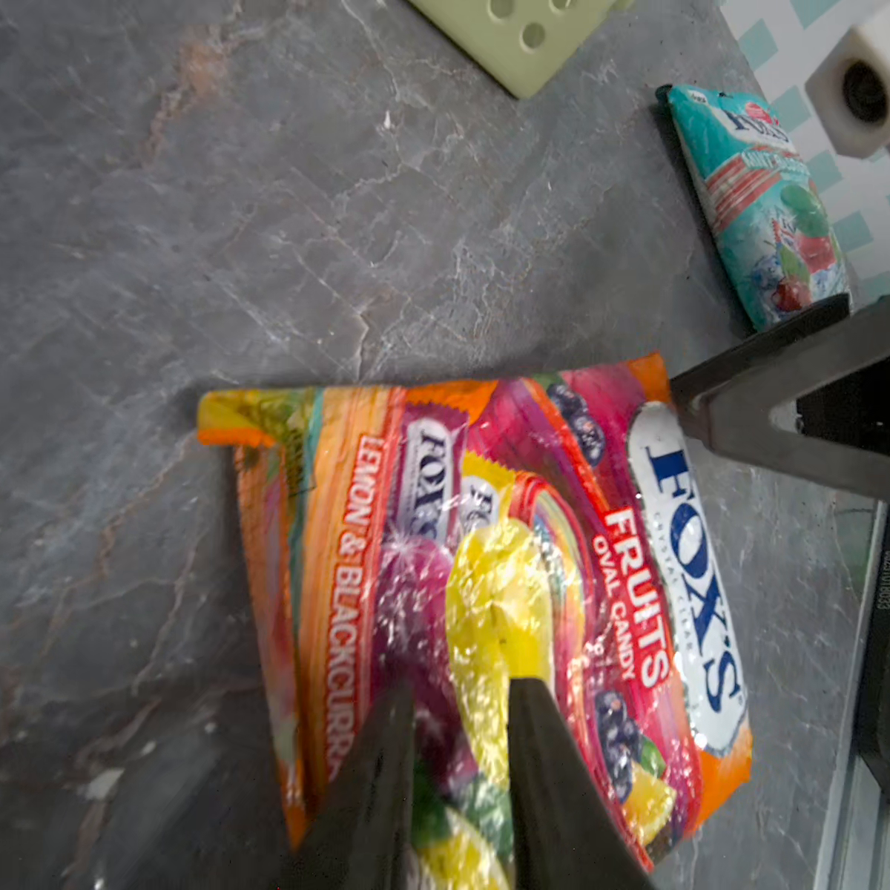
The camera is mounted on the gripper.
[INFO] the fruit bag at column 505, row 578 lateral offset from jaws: Right 1 cm.
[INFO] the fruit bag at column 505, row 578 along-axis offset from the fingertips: 2 cm.
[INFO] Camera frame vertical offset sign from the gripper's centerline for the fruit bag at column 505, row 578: Up.
